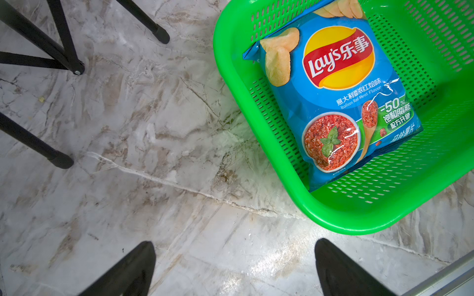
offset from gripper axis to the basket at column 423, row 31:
Right 11.7 in / up 5.1 in
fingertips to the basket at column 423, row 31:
16.1 in
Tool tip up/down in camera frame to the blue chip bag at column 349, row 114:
Up
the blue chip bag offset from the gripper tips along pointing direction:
4.7 in
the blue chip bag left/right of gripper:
Right
